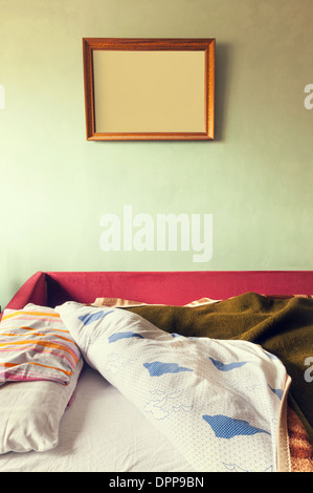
From where this photo was taken, how far away is the blank frame insert in m? Approx. 2.05m.
What is the distance between the camera and pixel (88,5) in m? Approx. 2.03m.
Distance of pixel (96,414) from camera < 0.6m? Reply YES or NO. NO.
